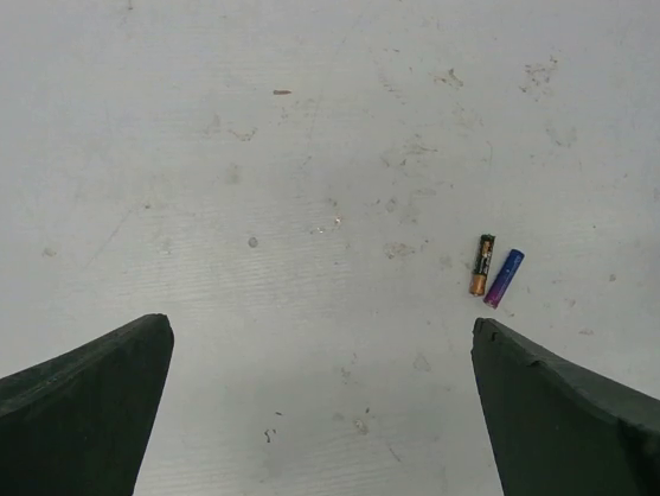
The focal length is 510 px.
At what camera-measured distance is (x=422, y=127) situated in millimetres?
374

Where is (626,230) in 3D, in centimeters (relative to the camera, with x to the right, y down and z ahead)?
(21.8, -1.3, 37.2)

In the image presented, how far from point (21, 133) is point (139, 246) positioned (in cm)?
11.3

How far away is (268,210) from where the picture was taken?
1.180 feet

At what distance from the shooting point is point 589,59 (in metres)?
0.39

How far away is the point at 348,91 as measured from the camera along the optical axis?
374 millimetres

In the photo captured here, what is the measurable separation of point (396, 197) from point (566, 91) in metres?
0.15

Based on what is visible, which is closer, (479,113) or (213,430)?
(213,430)

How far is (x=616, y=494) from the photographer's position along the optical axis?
0.229 feet

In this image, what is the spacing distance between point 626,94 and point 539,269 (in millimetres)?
153

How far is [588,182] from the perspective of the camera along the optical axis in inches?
14.77

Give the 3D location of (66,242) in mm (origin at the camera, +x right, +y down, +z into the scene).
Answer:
(-178, -3, 349)

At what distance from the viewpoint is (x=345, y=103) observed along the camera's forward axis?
373 mm

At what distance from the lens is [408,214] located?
365 millimetres

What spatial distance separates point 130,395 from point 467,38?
35.9cm

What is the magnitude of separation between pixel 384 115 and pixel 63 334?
267 millimetres

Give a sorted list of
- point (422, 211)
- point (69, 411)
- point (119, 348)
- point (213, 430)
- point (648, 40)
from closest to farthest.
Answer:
point (69, 411)
point (119, 348)
point (213, 430)
point (422, 211)
point (648, 40)

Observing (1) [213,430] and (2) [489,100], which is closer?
(1) [213,430]

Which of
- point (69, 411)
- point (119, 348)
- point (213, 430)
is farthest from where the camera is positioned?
point (213, 430)

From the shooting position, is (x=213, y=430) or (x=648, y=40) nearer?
(x=213, y=430)

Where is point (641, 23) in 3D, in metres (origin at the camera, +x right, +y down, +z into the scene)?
(0.241, -0.174, 0.395)

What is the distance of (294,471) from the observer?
33.7 cm

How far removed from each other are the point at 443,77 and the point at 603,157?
0.13m
